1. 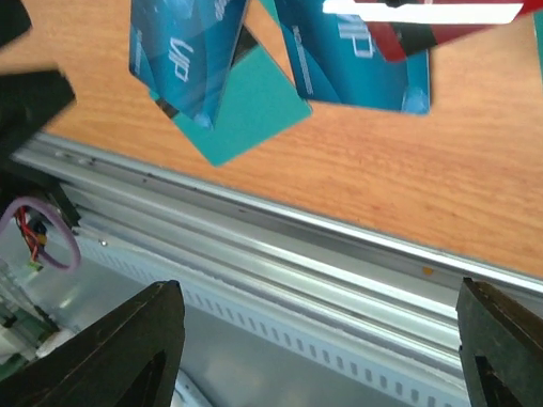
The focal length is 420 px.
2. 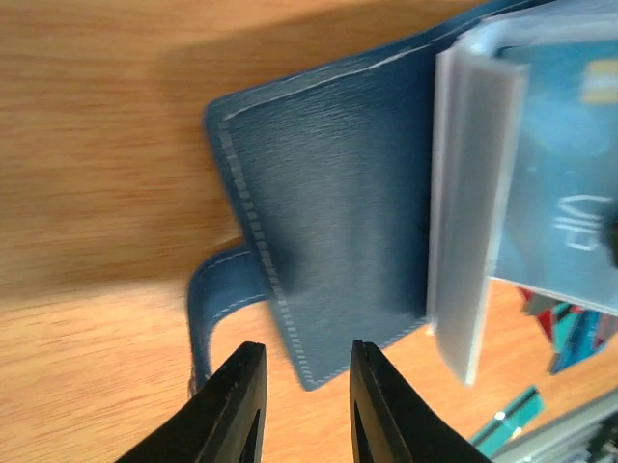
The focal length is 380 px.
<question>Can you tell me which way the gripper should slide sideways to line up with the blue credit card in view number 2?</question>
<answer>Right</answer>
